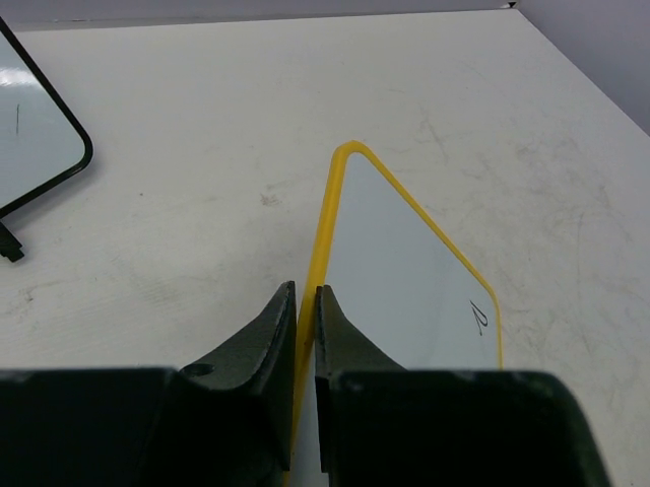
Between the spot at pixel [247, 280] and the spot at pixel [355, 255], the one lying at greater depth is the spot at pixel [247, 280].
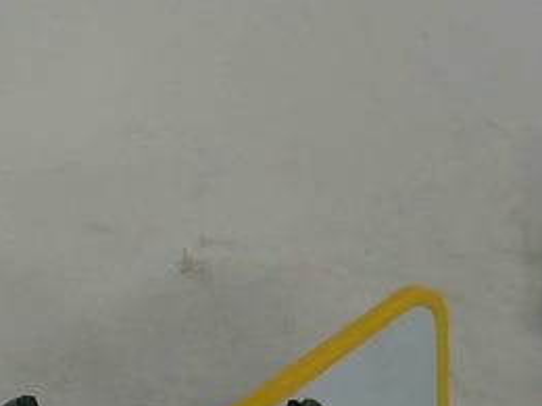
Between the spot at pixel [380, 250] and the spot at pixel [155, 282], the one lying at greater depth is the spot at pixel [380, 250].
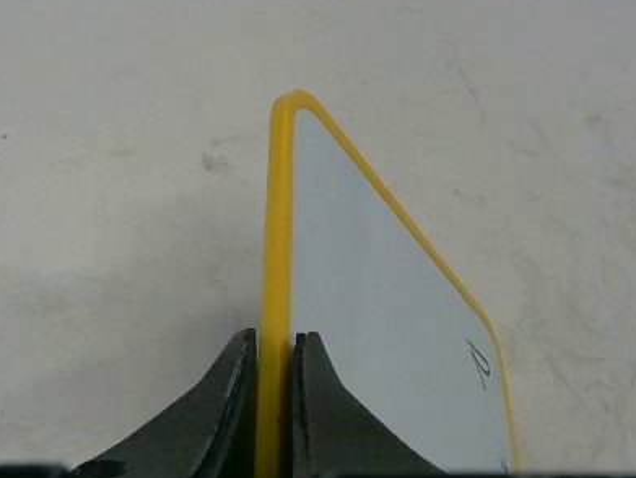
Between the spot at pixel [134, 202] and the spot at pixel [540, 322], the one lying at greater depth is the spot at pixel [540, 322].
